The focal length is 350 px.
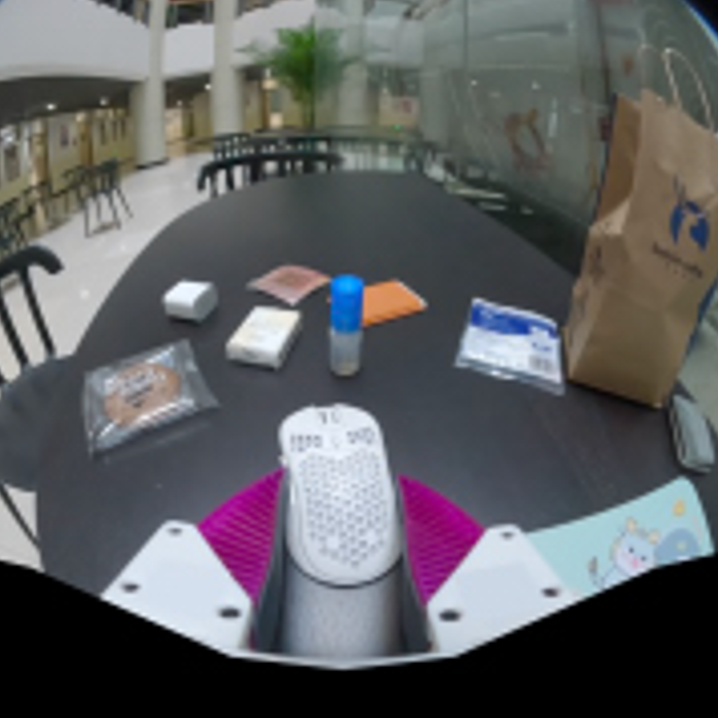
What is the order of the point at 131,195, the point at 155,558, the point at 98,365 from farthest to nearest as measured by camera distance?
1. the point at 131,195
2. the point at 98,365
3. the point at 155,558

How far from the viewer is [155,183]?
499.5 centimetres

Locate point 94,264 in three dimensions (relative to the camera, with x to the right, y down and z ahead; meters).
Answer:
(-2.357, -0.838, 2.416)

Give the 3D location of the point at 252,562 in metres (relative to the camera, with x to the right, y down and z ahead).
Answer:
(-0.031, 0.061, 0.089)

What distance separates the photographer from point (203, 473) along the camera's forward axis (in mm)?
214

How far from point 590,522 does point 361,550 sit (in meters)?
0.176

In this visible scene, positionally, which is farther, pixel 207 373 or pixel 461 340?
pixel 461 340

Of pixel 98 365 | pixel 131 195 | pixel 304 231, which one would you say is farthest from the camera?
pixel 131 195

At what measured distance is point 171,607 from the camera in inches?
2.37

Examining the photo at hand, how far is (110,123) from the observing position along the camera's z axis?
4.655 metres

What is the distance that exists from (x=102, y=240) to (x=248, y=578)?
4118mm

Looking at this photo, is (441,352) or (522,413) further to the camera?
(441,352)

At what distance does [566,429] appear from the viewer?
0.255 meters

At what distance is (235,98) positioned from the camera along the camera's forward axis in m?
5.072

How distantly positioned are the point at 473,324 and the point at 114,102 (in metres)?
8.564

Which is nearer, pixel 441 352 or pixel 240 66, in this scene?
pixel 441 352

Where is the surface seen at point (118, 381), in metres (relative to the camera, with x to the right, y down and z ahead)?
(-0.205, 0.021, 0.252)

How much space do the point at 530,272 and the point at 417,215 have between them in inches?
11.16

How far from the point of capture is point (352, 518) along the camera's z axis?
137mm

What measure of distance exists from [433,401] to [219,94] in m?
7.416

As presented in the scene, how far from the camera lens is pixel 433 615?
6.8 cm

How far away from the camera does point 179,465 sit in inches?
8.48

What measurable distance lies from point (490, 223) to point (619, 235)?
513 millimetres
